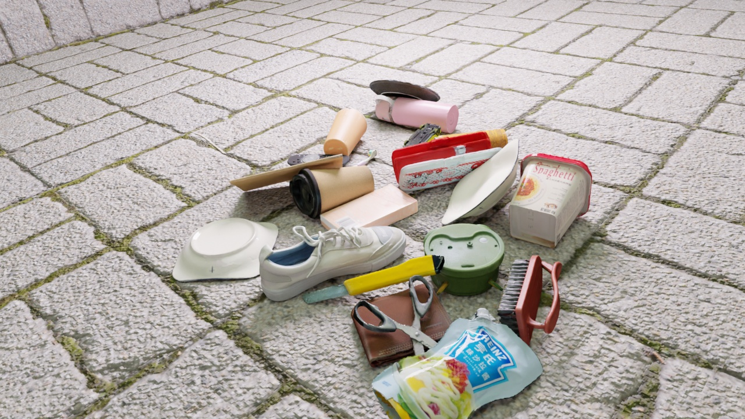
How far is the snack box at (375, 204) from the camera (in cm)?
95.6
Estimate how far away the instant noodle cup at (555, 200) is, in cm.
86.8
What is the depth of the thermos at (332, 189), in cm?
98.9
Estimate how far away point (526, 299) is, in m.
0.69
